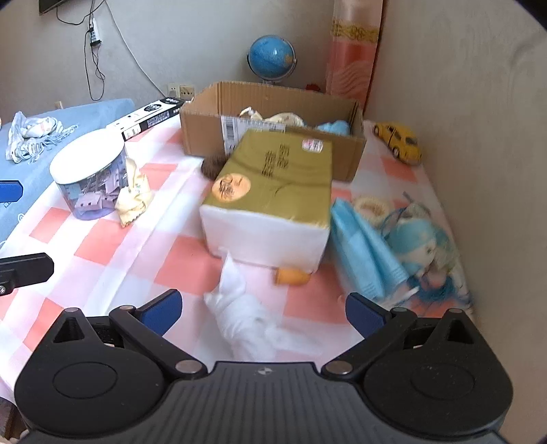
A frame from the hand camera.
**Question:** Would a finger opening of 2 in be too small for the gold tissue pack? Reply YES or NO.
**Answer:** YES

**Question:** For a robot that picked up the white lid, which way would it carry it to reach the crumpled white tissue, left or right in the frame?
**Answer:** right

**Question:** I need the yellow toy car at the cardboard box at (x=205, y=126). Do I move it left or right in the picture?
**Answer:** left

**Question:** The crumpled white tissue stays put; to reach it, must the yellow toy car move farther from the camera or closer to it?
**Answer:** closer

**Question:** To bring the yellow cloth at (x=133, y=191) to the crumpled white tissue, should the robot move it toward the left or the right side of the image?
**Answer:** right

**Question:** If the cardboard box at (x=205, y=126) stays put, which way does the blue-haired doll go to reach it, right or left?
**Answer:** left

**Question:** Which is it for the gold tissue pack to reach the yellow toy car: farther from the camera, or closer to it?
**Answer:** farther

